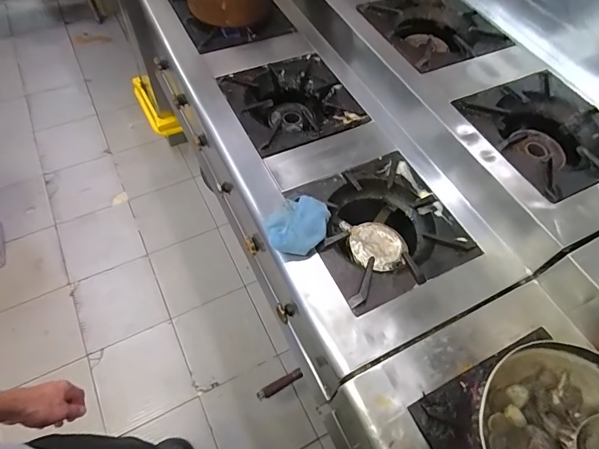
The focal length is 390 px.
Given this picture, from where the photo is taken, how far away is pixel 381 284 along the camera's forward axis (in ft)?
2.476

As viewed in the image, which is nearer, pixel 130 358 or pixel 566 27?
pixel 566 27

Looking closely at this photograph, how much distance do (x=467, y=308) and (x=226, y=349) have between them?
970mm

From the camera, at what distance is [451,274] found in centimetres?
76.4

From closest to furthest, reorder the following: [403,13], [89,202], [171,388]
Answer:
[403,13]
[171,388]
[89,202]

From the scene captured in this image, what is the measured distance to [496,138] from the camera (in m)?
0.861

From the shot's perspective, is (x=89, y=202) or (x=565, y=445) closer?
(x=565, y=445)

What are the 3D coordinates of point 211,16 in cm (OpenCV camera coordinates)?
(-24.5, -58.4, 110.6)

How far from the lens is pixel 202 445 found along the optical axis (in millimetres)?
1274

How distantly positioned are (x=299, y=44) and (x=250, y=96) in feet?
0.896

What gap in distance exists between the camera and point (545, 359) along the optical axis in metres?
0.610

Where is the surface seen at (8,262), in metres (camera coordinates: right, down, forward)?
(-1.179, 0.152, 1.598)

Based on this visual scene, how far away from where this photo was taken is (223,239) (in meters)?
1.662

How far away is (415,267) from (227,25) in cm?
87.2

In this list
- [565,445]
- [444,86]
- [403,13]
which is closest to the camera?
[565,445]

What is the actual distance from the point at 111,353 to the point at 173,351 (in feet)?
0.724

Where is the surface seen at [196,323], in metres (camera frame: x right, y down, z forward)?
(-0.386, 0.374, 1.486)

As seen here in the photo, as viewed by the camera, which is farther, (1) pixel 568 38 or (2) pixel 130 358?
(2) pixel 130 358

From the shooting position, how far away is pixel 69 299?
1.525 meters

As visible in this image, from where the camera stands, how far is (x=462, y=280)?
0.757m

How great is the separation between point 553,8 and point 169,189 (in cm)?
154.9

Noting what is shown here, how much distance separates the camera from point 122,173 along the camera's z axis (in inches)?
78.12

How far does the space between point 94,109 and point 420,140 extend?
1.882 m
